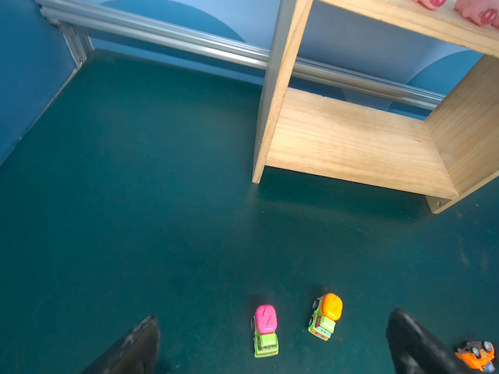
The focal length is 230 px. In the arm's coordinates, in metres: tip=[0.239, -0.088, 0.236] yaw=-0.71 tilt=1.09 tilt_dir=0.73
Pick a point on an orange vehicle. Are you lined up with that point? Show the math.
Orange vehicle: at (476, 353)
Spot straight below the gripper: (222, 349)
Offset right in the picture ≈ 0.359 m
Offset up in the picture ≈ -0.005 m
Picture right, in the arm's axes = (cos(yaw), sin(yaw)) = (cos(-0.71), sin(-0.71)) = (0.758, -0.652)
Picture up, in the arm's axes = (-sin(yaw), cos(yaw)) = (0.652, 0.758)
Move = offset right × picture right + offset up × picture up = 0.359 × (0.758, -0.652) + (-0.005) × (0.652, 0.758) = (0.269, -0.238) m
New position = tip + move = (0.239, -0.088) + (0.269, -0.238) = (0.508, -0.326) m
Distance to move = √(0.269² + (-0.238)²) = 0.359 m
Lined up (within 0.02 m)? 0.359 ≥ 0.02, so no
